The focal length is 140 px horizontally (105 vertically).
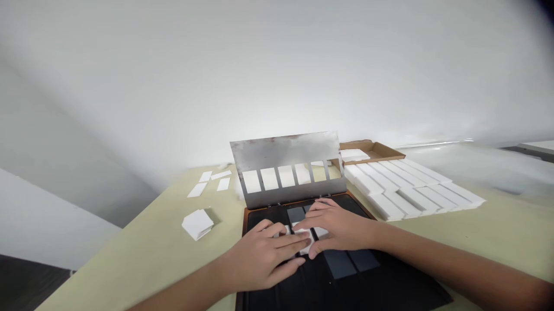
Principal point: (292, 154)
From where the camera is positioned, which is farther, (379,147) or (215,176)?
(379,147)

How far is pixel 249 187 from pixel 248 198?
0.132 ft

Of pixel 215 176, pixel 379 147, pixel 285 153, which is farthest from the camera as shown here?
pixel 379 147

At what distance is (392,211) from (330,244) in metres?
0.20

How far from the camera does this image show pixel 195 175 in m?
0.56

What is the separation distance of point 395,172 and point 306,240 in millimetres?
380

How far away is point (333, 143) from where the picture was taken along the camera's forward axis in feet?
1.25

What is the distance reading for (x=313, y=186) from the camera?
1.265 ft

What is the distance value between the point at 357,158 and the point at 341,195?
0.896 ft

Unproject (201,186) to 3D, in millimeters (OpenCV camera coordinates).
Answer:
(-326, 152, 493)

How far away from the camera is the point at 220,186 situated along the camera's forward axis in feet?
1.61

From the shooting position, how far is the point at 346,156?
0.61 metres

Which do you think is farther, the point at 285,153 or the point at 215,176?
the point at 215,176

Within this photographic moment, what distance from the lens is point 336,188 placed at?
0.40 metres

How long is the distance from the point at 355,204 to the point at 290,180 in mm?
196

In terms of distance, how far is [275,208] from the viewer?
0.37m

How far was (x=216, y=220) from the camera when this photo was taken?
351 mm

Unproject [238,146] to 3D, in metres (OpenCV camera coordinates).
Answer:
(-0.132, -0.026, 0.338)

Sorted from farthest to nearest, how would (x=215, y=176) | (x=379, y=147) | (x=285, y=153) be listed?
(x=379, y=147)
(x=215, y=176)
(x=285, y=153)

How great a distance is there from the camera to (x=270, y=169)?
0.36 metres

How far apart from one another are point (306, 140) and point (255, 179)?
193mm

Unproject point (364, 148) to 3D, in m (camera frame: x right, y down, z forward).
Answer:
(0.344, -0.043, 0.649)
